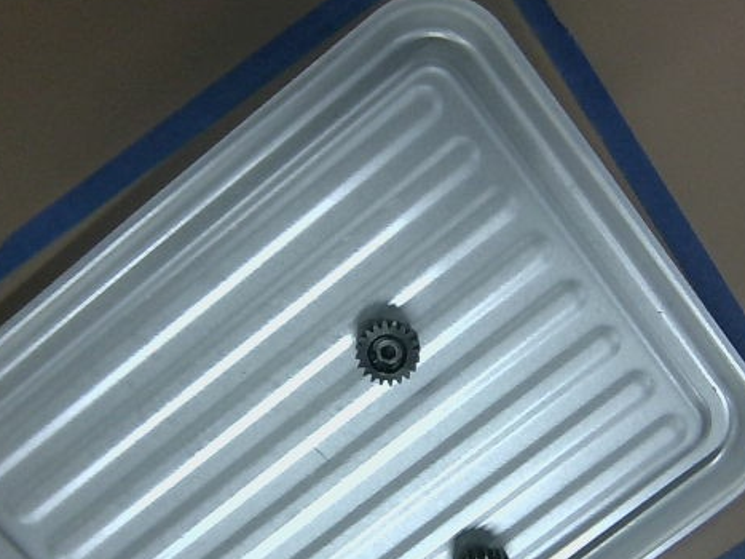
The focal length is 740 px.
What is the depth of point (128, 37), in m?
0.23
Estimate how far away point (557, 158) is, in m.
0.24
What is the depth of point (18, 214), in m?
0.24
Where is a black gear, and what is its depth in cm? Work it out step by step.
Pixel: (388, 344)
Edges: (356, 352), (418, 352)
Size in pixels = 418 - 356 = 62 px
Actual size ≈ 2.0 cm
Depth = focal length · actual size / size in pixels = 740 · 2.0 / 62 = 23.9 cm
